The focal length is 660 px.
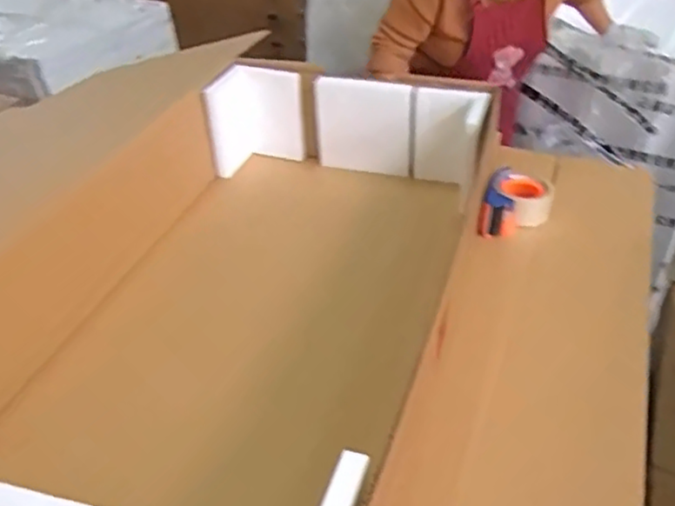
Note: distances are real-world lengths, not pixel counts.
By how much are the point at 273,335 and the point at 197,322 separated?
92mm

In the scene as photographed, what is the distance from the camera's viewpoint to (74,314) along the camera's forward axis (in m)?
0.94

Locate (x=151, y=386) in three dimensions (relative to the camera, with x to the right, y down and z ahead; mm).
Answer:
(-213, 154, 780)

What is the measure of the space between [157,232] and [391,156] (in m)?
0.42

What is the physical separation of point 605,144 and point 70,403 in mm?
1522

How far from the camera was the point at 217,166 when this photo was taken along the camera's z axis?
1250mm

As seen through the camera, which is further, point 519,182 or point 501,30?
point 501,30

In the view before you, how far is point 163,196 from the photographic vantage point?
3.712 ft

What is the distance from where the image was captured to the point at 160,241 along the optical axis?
1043 mm

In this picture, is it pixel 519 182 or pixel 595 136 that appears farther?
pixel 595 136

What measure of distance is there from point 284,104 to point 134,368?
2.099 ft

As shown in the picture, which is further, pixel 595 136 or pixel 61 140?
pixel 595 136

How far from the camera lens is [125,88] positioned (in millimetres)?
1429

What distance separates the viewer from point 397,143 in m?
1.17

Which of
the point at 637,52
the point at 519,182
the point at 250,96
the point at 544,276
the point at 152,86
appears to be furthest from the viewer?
the point at 637,52

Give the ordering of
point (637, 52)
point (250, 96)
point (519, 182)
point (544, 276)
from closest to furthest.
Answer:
point (544, 276) < point (519, 182) < point (250, 96) < point (637, 52)

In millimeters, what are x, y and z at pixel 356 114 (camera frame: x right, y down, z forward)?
(33, -243, 1164)

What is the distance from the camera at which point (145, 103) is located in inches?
53.90

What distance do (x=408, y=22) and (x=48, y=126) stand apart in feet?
2.55

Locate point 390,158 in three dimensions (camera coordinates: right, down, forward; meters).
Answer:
(0.096, -0.170, 1.190)

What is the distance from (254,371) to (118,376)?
0.15 m

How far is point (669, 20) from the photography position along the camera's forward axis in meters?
1.93

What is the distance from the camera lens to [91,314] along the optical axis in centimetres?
92.6
